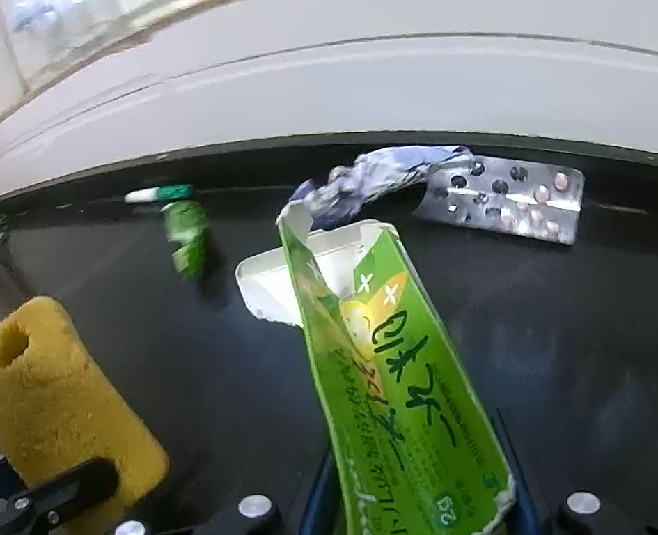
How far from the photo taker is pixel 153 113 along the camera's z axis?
380 millimetres

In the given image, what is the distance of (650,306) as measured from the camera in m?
0.184

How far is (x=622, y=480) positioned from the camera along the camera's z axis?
12.8 centimetres

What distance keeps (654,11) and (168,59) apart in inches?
14.36

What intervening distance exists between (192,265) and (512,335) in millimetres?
216

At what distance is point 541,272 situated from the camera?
0.223 metres

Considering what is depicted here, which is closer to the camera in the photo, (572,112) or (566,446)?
(566,446)

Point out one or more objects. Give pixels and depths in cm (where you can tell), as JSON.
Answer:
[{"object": "silver blister pack", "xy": [508, 198], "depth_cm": 26.4}, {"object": "torn green carton", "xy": [397, 393]}]

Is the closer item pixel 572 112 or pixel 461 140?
pixel 572 112

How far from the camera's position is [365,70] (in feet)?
0.915

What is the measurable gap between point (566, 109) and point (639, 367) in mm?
171

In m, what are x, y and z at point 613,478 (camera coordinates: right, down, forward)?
(0.113, 0.085, 0.130)

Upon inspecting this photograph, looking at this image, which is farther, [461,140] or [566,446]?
[461,140]

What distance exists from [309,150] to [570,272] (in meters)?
0.209

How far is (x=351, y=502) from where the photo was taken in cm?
8.6

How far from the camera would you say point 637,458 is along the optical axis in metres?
0.132

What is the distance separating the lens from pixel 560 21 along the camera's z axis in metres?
0.200

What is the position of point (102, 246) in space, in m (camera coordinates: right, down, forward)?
(-0.232, -0.028, 0.393)
